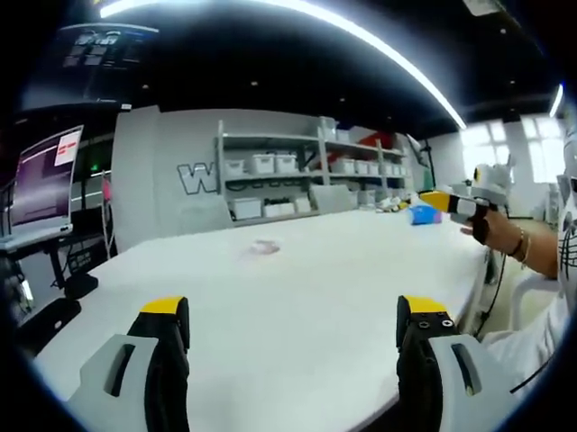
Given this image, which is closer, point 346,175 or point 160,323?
point 160,323

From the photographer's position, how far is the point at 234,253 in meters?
0.516

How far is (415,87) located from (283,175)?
10.128 ft

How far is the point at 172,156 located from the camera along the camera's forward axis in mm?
2366

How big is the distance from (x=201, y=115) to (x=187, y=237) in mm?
2572

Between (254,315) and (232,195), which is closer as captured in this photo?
(254,315)

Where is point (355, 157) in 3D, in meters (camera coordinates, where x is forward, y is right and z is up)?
(3.669, 1.324, 1.203)

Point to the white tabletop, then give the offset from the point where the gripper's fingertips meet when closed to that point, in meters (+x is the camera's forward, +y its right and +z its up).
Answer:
(306,288), offset (0.138, 0.025, -0.054)

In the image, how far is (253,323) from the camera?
0.181 m

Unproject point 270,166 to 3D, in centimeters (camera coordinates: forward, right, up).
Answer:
(240.0, -27.9, 63.4)

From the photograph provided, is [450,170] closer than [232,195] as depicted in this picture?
No

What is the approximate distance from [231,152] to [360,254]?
274.7 centimetres

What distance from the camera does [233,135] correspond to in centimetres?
216.9

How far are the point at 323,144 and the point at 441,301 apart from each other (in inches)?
113.73

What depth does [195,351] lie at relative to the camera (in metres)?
0.127

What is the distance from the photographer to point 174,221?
2393mm

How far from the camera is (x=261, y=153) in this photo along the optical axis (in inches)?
114.61

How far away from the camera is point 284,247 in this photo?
0.540 m
